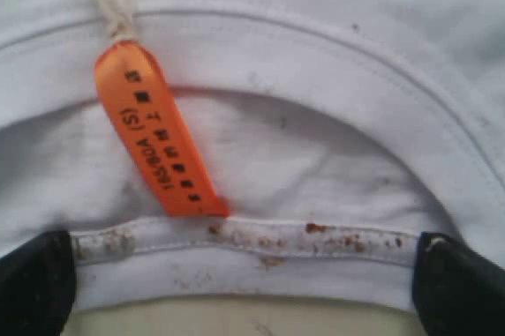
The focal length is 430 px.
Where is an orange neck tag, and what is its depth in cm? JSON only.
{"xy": [161, 145], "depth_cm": 9.4}
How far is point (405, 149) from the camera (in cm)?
10.8
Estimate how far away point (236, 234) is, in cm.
11.0
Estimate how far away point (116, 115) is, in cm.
9.0
